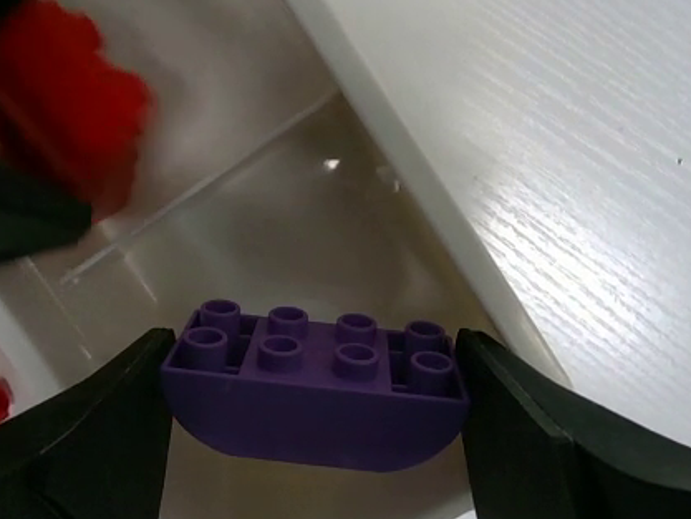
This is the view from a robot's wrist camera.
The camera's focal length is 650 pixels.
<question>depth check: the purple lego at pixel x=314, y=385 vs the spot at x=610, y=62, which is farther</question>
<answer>the spot at x=610, y=62</answer>
